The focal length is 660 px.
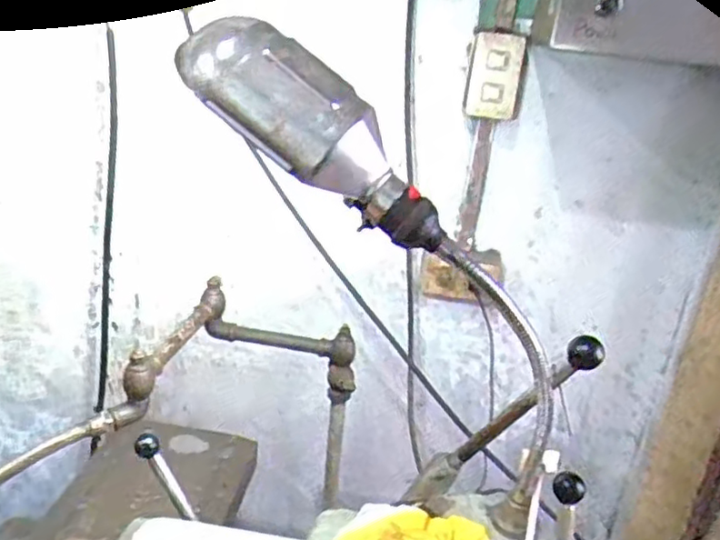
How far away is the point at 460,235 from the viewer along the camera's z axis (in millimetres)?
1057

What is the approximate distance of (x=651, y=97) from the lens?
87.5cm

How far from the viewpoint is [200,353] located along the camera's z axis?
1216 millimetres

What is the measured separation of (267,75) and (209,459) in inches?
26.95

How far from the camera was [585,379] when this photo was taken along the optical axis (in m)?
1.213

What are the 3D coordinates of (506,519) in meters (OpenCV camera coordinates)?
(0.123, 0.209, 0.555)

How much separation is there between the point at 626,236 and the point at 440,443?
49.5 centimetres

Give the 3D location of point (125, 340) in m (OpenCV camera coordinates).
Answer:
(-0.428, 0.129, 1.210)

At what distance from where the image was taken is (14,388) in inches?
51.16

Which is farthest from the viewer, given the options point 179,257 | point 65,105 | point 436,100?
point 179,257

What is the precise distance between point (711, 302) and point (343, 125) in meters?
0.785

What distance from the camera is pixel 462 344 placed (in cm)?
114.9

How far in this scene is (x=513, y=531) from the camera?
1.786 ft

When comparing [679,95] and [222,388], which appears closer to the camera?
[679,95]

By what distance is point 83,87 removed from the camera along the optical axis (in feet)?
3.448

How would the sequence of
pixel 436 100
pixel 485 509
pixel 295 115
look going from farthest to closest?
pixel 436 100
pixel 485 509
pixel 295 115

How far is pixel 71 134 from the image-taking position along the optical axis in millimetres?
1089

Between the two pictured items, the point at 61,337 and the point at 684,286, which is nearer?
the point at 684,286

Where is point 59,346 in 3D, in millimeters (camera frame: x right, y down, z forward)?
(-567, 145, 1248)

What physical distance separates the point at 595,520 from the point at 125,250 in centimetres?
101.2

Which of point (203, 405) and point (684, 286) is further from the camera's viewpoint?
point (203, 405)

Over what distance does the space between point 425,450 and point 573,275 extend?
43.3 centimetres

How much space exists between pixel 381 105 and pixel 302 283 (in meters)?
0.363
